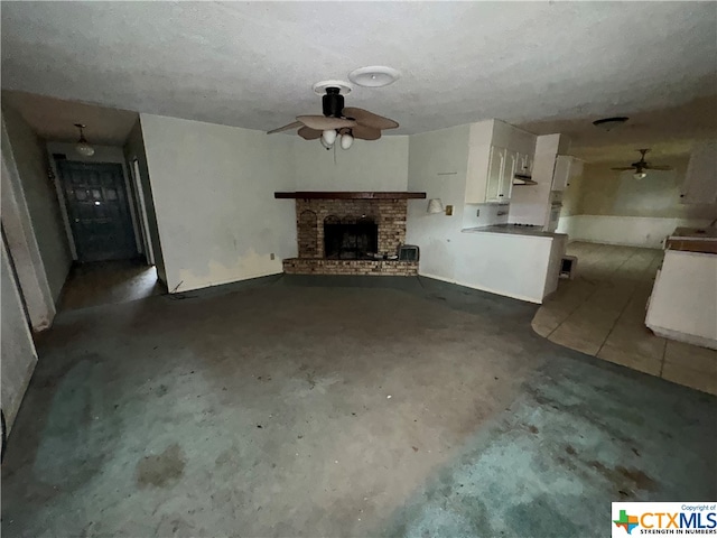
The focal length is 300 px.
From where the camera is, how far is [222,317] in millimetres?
3467

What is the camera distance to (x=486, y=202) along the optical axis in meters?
4.48

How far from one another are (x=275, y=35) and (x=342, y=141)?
4.39 ft

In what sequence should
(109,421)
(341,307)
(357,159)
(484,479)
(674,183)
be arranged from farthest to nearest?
(674,183) > (357,159) > (341,307) > (109,421) > (484,479)

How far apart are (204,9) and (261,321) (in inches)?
105

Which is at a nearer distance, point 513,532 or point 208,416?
point 513,532

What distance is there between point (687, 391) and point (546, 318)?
4.30ft

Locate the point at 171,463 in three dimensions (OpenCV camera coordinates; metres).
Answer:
(-0.99, 1.03, 1.61)

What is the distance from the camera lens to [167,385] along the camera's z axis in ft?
7.41

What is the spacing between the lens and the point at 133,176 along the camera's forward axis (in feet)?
18.2

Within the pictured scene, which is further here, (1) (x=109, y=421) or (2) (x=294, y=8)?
(1) (x=109, y=421)

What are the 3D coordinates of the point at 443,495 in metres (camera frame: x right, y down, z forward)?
(0.40, 1.08, 1.45)

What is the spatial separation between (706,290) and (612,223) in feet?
22.2

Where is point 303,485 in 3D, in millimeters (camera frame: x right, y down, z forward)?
(-274, 1072, 1499)

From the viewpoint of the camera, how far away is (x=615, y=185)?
807cm

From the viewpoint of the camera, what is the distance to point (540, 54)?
210cm

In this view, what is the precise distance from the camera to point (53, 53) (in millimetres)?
2092

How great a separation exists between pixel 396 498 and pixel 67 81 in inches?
156

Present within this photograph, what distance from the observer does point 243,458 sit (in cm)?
164

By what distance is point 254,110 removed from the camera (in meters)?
3.57

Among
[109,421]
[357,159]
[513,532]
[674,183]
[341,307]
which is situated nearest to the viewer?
[513,532]

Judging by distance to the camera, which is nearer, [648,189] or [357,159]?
[357,159]

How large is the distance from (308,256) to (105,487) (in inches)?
168
